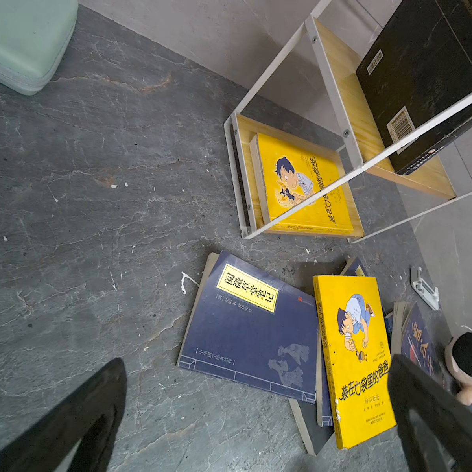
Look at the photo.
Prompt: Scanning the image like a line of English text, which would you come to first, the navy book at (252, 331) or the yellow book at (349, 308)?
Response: the navy book

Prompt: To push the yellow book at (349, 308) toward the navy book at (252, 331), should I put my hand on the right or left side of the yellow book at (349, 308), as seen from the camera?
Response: right

